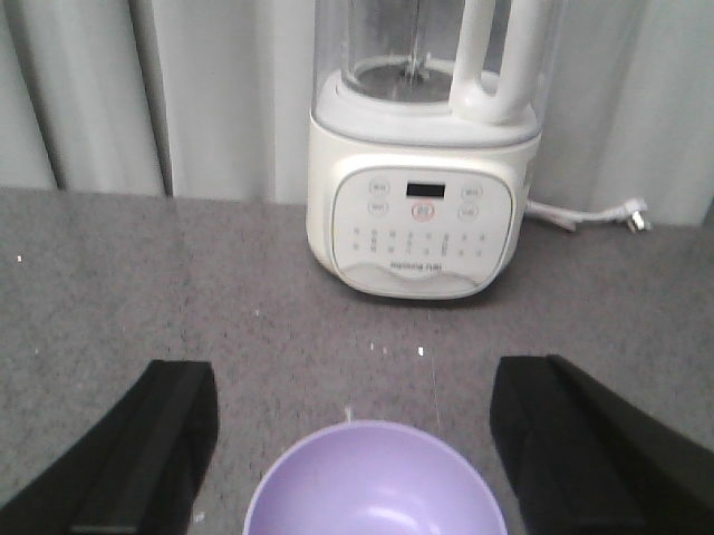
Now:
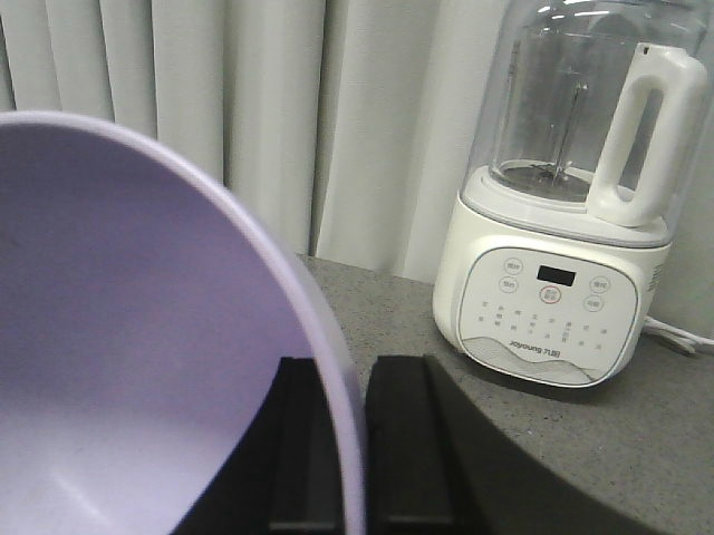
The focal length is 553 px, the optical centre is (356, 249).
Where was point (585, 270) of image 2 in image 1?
[454, 179]
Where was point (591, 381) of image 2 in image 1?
[476, 287]
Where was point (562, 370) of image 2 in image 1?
[446, 282]
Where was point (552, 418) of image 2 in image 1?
[443, 332]
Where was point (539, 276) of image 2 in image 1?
[408, 194]
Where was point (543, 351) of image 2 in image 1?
[425, 267]
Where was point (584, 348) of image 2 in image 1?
[464, 257]
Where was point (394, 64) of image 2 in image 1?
out of view
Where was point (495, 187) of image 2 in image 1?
[351, 98]
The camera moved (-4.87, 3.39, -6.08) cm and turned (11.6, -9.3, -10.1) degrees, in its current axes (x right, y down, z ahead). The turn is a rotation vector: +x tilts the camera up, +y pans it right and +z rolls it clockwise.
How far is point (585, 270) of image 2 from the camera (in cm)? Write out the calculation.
Same point in image 1: (454, 179)
Lens distortion: small
With the camera's turn undone = (454, 179) rotated by (-11.6, 9.3, 10.1) degrees = (551, 318)
Parallax in y = 318 − 270 = 48 px
Pixels from centre = 318 − 249 = 69 px
Depth = (focal length × move down − pixels from centre × move ahead) / parallax = (553 × 3.39 − 69 × (-6.08)) / 48 = (1874.67 − (-419.52)) / 48 = 2294.19 / 48 = 47.8 cm
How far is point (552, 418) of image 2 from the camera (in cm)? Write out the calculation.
Same point in image 1: (443, 332)
Lens distortion: small
With the camera's turn undone = (443, 332) rotated by (-11.6, 9.3, 10.1) degrees = (518, 481)
Parallax in y = 481 − 418 = 63 px
Pixels from centre = 481 − 249 = 232 px
Depth = (focal length × move down − pixels from centre × move ahead) / parallax = (553 × 3.39 − 232 × (-6.08)) / 63 = (1874.67 − (-1410.56)) / 63 = 3285.23 / 63 = 52.1 cm
